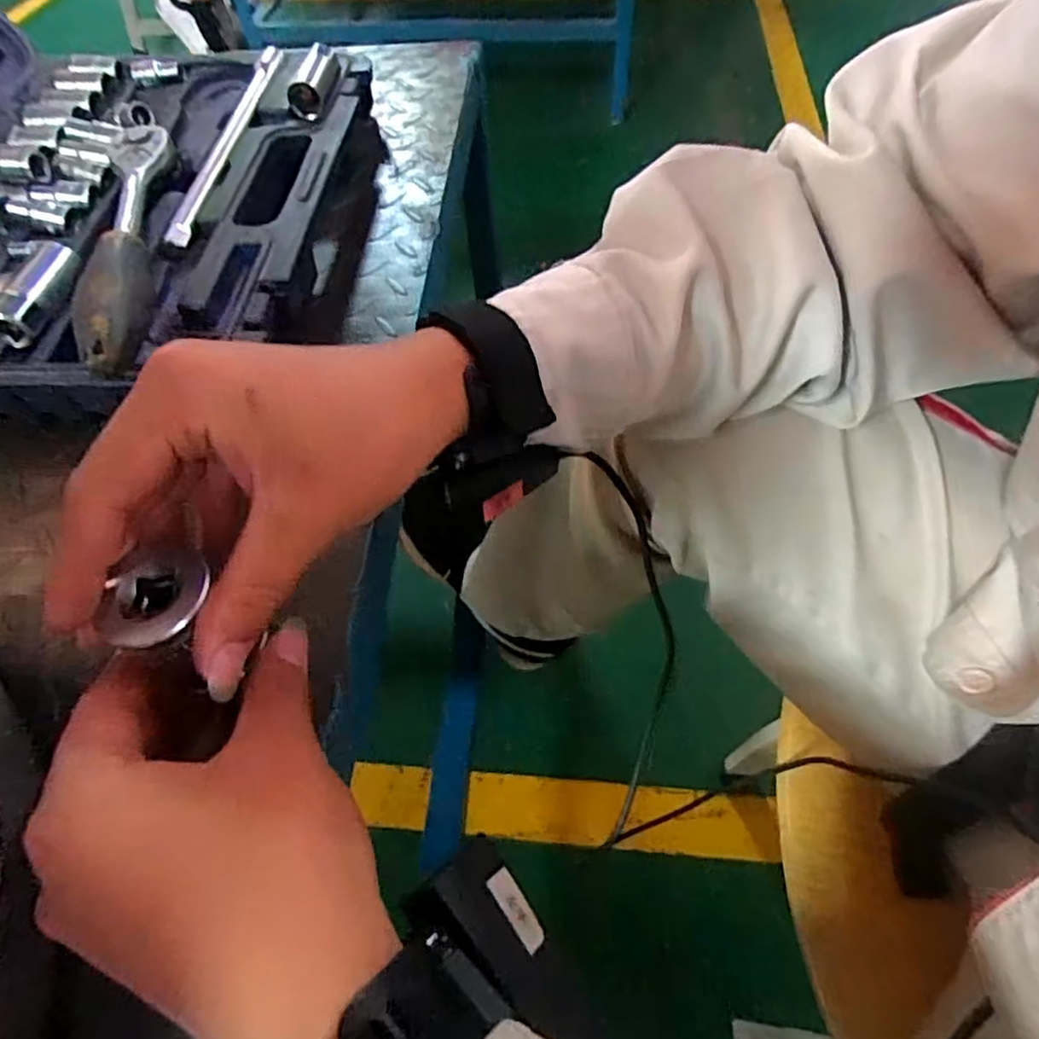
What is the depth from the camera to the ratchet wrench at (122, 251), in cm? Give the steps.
Edge pixels: (152, 124), (96, 375)
Actual span parallel to the image plane ~ 15.1 cm
Span in the image = sqrt((152 - 96)**2 + (375 - 124)**2) = 257 px
Focal length ~ 640 px
Depth = focal length * actual span / span in the image = 640 * 15.1 / 257 = 37.6 cm
